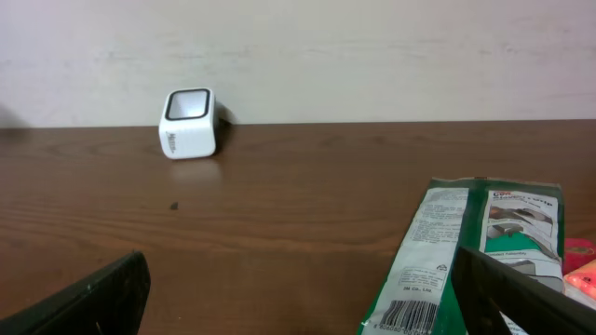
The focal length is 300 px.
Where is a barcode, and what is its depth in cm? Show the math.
Position in the image: (411, 314)
Opposite edges: (383, 317), (435, 317)
Span in the image = 435 - 383 = 52 px
Physical span ≈ 3.6 cm
Depth = focal length * physical span / span in the image = 300 * 3.6 / 52 = 20.8 cm
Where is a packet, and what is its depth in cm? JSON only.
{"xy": [494, 215], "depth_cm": 29.2}
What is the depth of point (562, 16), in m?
0.494
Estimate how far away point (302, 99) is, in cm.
59.8
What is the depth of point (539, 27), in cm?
50.4
